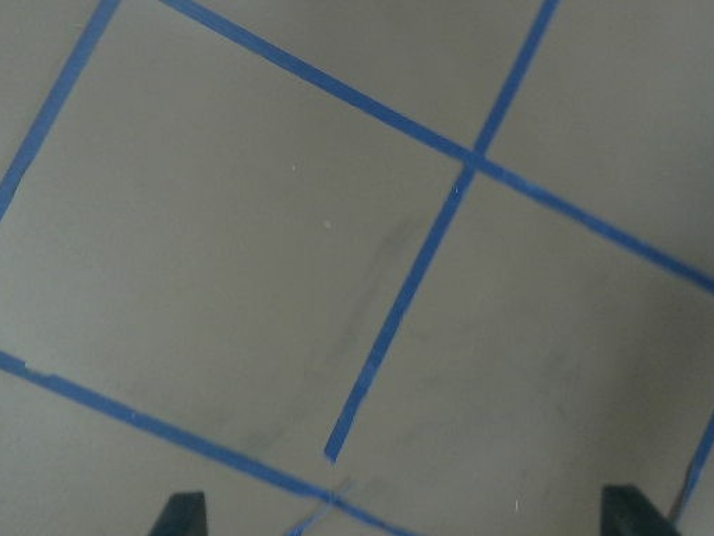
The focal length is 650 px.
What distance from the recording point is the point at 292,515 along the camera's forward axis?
401 millimetres

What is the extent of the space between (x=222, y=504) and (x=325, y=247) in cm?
16.9

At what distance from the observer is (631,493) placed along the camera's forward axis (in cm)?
13.9

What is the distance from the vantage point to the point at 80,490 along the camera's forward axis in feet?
1.250

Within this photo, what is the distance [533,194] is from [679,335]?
141 mm

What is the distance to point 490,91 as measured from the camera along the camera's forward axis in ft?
1.379

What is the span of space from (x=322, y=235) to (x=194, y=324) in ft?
0.313

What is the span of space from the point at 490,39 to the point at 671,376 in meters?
0.256

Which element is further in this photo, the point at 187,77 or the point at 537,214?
the point at 537,214

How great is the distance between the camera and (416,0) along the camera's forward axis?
413 mm

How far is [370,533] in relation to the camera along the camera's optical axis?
408 millimetres

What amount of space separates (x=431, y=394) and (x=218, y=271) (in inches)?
6.11

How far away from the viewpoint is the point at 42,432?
1.239 ft

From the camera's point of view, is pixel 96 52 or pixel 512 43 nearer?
pixel 96 52

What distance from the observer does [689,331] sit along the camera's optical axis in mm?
442

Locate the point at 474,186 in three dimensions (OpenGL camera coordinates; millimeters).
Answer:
(76, 53, -418)

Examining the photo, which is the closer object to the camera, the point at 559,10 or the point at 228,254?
the point at 228,254

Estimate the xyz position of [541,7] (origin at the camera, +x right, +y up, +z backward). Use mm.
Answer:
(121, 171, -426)

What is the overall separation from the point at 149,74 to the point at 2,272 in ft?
0.476

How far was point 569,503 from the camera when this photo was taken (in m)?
0.429

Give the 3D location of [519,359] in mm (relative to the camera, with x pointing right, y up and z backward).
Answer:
(106, -60, -423)
